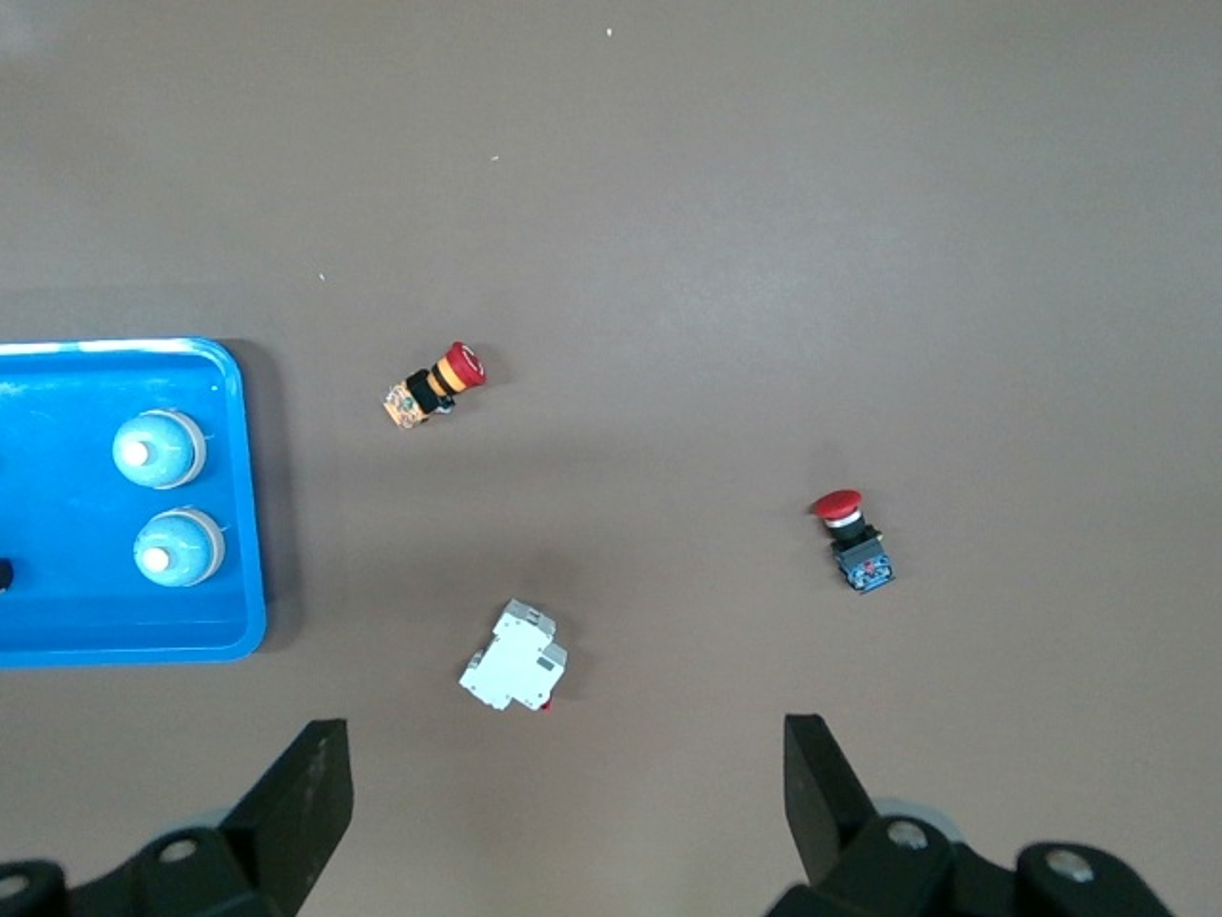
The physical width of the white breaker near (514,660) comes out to 0.063 m.
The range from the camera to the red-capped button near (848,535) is 0.581 m.
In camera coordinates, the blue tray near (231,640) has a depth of 0.606 m.
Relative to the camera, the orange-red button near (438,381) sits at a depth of 0.572 m.
